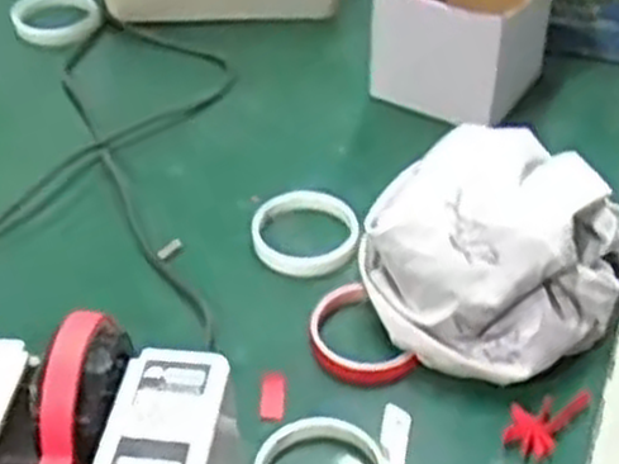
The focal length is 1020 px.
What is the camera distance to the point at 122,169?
0.892 meters

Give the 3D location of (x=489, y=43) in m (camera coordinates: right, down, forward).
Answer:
(0.152, -0.159, 0.865)

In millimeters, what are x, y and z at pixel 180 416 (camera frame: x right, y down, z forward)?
(-66, 94, 518)

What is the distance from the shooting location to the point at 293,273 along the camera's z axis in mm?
789

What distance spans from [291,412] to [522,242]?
19.7cm

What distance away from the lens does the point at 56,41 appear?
104.5 cm

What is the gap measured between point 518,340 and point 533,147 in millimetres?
162

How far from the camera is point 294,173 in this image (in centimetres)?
88.9

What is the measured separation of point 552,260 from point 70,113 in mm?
489

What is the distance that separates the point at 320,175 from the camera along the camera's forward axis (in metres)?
0.886

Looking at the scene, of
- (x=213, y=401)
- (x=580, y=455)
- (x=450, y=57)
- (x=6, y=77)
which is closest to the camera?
(x=213, y=401)

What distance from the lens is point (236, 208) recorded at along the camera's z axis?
858mm

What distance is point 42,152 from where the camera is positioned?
91.7 cm

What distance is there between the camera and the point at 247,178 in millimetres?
887

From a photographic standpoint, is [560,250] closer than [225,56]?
Yes

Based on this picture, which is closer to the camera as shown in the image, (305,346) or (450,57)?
(305,346)

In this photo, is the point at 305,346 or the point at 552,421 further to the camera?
the point at 305,346

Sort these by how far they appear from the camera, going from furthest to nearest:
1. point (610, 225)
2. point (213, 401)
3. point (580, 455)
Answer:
point (610, 225)
point (580, 455)
point (213, 401)

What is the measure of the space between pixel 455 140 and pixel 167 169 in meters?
0.262

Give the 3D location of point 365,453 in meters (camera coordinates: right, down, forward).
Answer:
(0.036, 0.144, 0.655)

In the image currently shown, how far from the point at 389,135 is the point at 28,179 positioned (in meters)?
0.316

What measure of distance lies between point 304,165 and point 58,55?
30.2 cm

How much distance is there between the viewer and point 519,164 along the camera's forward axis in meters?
0.735
